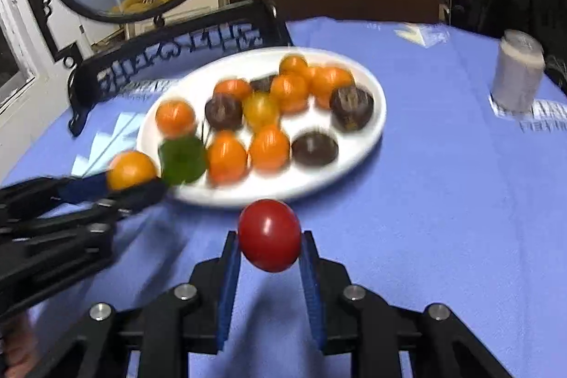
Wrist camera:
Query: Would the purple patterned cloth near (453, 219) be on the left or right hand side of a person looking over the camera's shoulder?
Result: right
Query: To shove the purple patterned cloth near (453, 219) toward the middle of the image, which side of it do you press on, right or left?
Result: right
